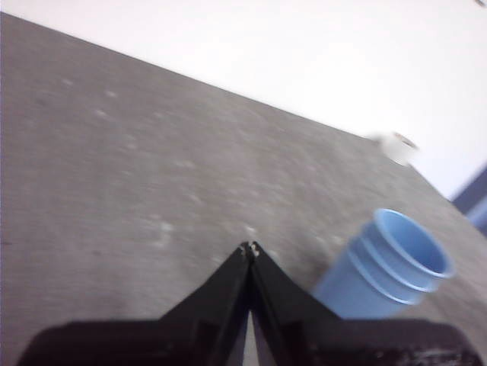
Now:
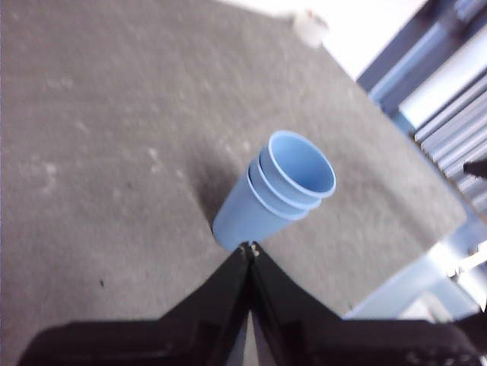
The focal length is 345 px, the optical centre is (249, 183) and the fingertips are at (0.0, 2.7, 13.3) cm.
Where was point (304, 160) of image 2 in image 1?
[416, 240]
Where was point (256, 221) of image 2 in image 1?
[360, 302]
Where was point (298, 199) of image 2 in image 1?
[414, 275]
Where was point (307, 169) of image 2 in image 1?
[420, 249]
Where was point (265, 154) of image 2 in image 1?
[373, 229]
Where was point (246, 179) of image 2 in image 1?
[349, 256]
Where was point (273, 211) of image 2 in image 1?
[382, 289]
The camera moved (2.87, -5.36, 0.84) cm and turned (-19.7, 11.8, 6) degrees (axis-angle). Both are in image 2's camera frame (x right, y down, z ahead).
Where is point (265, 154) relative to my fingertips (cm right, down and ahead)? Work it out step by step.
In image 1: (373, 229)
Lens distortion: small
Corrected for the turn = (373, 229) rotated by (19.7, -11.8, -6) degrees = (296, 100)
Disparity in y = 100 - 154 = -54 px
Pixels from centre = 100 - 183 = -83 px
Depth = (focal length * move down - pixels from centre * move ahead) / disparity = (345 * (-5.36) - (-83) * 0.84) / (-54) = (-1849.2 - (-69.72)) / (-54) = -1779.48 / (-54) = 33.0 cm
Right of the camera = (x - centre x) * depth / focal length = (265 - 249) * 33.0 / 345 = 1.5 cm
Down from the camera = (y - centre y) * depth / focal length = (154 - 183) * 33.0 / 345 = -2.8 cm
From the fingertips = (right, down, depth) - fingertips = (1.5, -2.8, 33.0) - (0.0, 2.7, 13.3) = (1.5, -5.5, 19.7) cm
Between the fingers? no
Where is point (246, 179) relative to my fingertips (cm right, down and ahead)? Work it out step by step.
In image 1: (349, 256)
Lens distortion: small
Corrected for the turn = (349, 256) rotated by (19.7, -11.8, -6) degrees = (275, 129)
Disparity in y = 129 - 179 = -50 px
Pixels from centre = 129 - 183 = -54 px
Depth = (focal length * move down - pixels from centre * move ahead) / disparity = (345 * (-5.36) - (-54) * 0.84) / (-50) = (-1849.2 - (-45.36)) / (-50) = -1803.84 / (-50) = 36.1 cm
Right of the camera = (x - centre x) * depth / focal length = (246 - 249) * 36.1 / 345 = -0.3 cm
Down from the camera = (y - centre y) * depth / focal length = (179 - 183) * 36.1 / 345 = -0.4 cm
From the fingertips = (right, down, depth) - fingertips = (-0.3, -0.4, 36.1) - (0.0, 2.7, 13.3) = (-0.3, -3.1, 22.8) cm
Between the fingers? no
